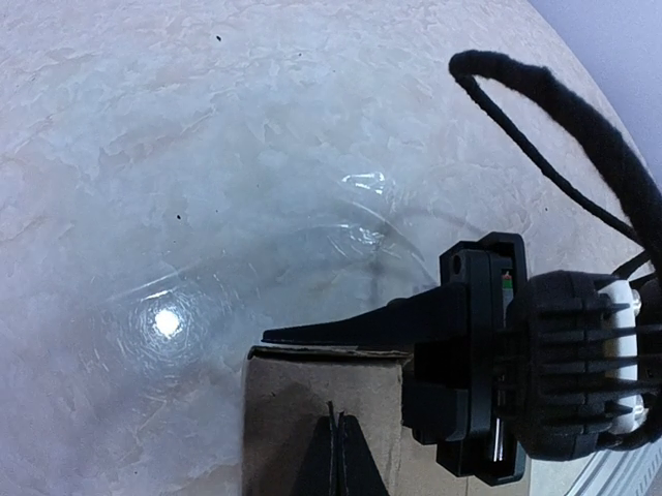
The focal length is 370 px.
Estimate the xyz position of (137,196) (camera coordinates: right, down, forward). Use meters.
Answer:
(-0.114, -0.030, 0.192)

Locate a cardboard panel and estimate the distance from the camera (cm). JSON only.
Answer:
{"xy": [310, 398], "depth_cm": 18.3}

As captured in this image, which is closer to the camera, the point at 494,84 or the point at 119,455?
the point at 119,455

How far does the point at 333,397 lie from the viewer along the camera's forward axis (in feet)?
0.61

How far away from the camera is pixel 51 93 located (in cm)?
19.2

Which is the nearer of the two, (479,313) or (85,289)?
(479,313)

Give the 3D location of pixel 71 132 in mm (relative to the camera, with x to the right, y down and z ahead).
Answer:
(-171, -76, 190)

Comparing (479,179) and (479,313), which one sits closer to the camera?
(479,313)

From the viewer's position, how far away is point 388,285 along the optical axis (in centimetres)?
22.0

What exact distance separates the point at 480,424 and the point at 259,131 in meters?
0.21

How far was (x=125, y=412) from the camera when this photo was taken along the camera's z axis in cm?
15.6

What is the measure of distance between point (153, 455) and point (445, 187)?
0.25m

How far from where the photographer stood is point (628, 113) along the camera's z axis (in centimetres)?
44.2

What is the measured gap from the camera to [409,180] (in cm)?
24.9

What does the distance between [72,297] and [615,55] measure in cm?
76.3

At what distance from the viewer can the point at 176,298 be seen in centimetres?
18.3

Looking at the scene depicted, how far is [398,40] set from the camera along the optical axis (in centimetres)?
30.0

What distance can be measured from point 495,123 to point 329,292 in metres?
0.23
